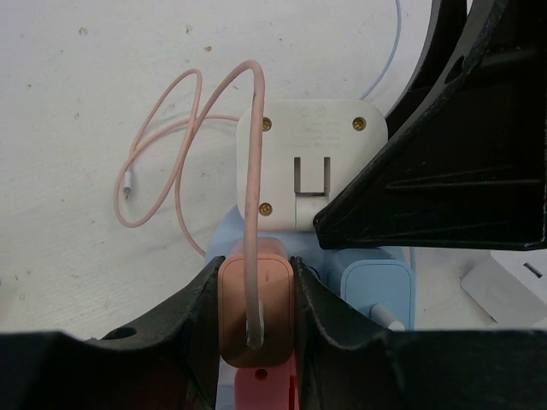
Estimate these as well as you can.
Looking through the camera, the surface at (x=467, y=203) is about 12 cm away.
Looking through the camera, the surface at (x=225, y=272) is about 12 cm away.
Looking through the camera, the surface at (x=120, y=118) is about 27 cm away.
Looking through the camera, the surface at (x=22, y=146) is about 25 cm away.
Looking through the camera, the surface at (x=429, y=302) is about 28 cm away.
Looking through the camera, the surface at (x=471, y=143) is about 11 cm away.
